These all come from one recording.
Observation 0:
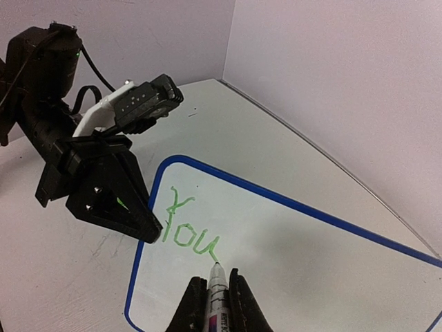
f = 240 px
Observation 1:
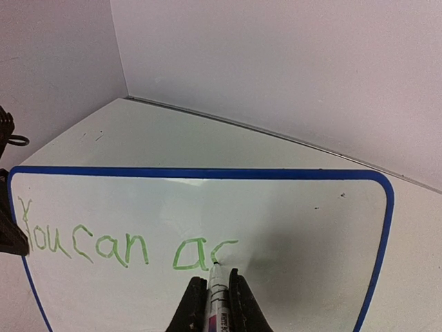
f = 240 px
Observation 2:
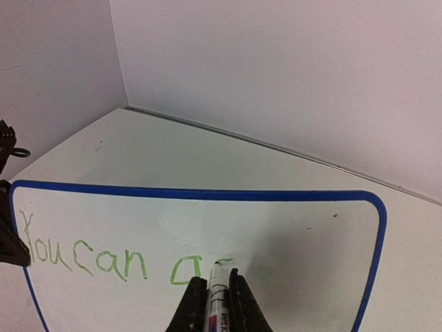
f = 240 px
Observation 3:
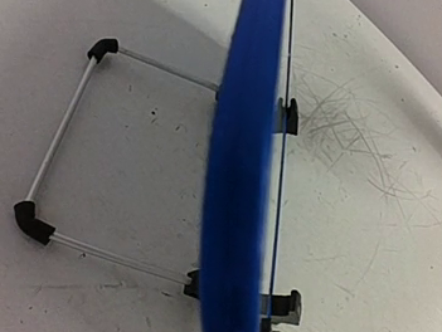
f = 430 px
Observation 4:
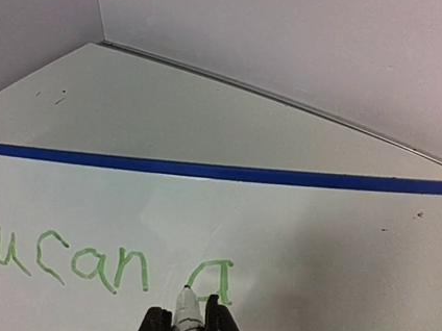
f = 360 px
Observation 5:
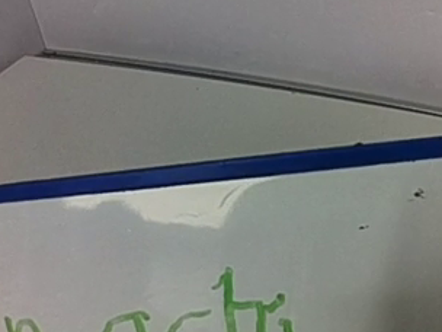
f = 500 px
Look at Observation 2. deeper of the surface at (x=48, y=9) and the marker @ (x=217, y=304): the surface at (x=48, y=9)
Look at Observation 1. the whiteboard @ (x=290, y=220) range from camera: 13 cm
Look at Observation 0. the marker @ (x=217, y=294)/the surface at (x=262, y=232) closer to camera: the marker @ (x=217, y=294)
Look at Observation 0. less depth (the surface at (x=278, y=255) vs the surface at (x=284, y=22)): the surface at (x=278, y=255)
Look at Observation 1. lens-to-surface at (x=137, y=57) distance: 63 cm
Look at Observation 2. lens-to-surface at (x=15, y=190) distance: 16 cm
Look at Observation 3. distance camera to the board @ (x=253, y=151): 5 cm
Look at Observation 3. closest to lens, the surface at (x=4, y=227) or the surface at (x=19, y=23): the surface at (x=4, y=227)
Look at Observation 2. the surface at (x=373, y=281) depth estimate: 12 cm
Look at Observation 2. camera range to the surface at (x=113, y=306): 15 cm
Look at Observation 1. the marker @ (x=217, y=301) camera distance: 7 cm
